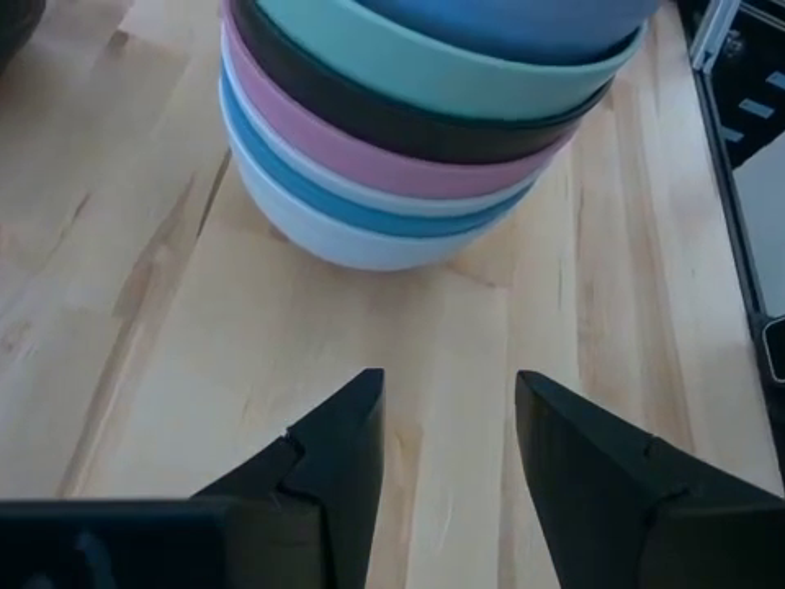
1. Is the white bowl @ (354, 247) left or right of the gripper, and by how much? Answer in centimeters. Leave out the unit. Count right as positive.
-3.1
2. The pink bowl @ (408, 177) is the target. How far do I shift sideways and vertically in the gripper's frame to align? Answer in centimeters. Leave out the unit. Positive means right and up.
[-0.9, 3.4]
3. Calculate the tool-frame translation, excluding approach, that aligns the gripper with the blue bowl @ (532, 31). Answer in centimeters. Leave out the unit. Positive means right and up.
[2.3, 7.4]
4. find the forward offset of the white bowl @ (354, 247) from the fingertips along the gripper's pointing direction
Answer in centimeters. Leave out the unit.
11.3
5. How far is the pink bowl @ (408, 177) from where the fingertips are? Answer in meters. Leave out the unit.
0.090
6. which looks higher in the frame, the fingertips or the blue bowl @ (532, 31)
the blue bowl @ (532, 31)
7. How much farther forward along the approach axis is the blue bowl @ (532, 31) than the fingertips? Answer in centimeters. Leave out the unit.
5.6
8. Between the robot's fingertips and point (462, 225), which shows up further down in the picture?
the robot's fingertips
